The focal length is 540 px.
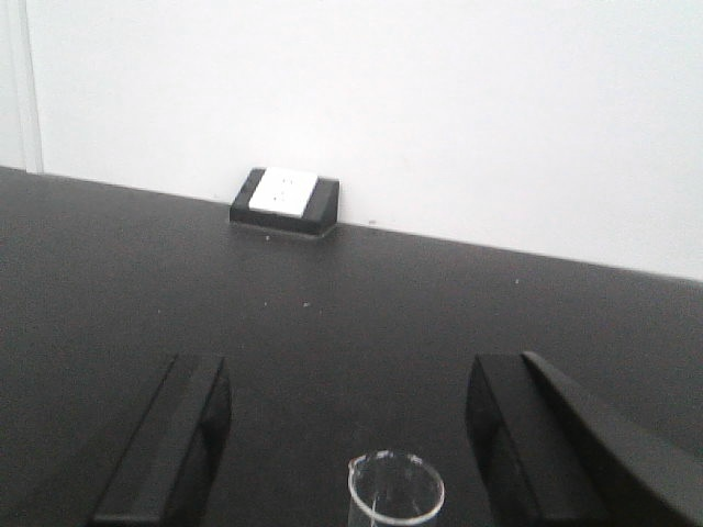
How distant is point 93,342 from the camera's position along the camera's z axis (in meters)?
0.48

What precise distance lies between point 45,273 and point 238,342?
0.26 m

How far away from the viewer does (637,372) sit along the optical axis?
0.51 meters

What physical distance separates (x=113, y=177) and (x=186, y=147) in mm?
160

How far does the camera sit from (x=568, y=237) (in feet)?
2.56

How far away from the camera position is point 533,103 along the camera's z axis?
73.2cm

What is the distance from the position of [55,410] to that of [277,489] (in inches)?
7.02

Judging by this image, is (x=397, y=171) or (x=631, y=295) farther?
(x=397, y=171)

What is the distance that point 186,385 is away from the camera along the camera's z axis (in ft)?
0.34

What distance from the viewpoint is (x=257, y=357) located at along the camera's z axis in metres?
0.48

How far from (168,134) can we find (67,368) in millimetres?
541

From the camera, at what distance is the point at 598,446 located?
8.0 cm

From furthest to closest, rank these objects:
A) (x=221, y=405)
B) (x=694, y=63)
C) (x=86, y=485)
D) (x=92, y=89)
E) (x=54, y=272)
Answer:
(x=92, y=89)
(x=694, y=63)
(x=54, y=272)
(x=221, y=405)
(x=86, y=485)

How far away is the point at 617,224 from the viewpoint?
0.76m

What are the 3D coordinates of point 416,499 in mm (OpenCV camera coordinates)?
(36, 137, 295)

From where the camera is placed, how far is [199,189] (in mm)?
918

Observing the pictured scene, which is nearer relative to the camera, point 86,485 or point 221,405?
point 86,485

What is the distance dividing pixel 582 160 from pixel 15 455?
702mm

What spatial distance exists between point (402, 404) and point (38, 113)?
86.2 centimetres

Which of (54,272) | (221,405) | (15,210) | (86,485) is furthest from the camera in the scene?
(15,210)

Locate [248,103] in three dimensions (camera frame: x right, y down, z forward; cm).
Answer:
(-15.5, -21.9, 84.3)

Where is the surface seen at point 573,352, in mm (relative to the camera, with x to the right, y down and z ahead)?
(219, 105, 537)

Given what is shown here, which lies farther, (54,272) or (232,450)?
(54,272)
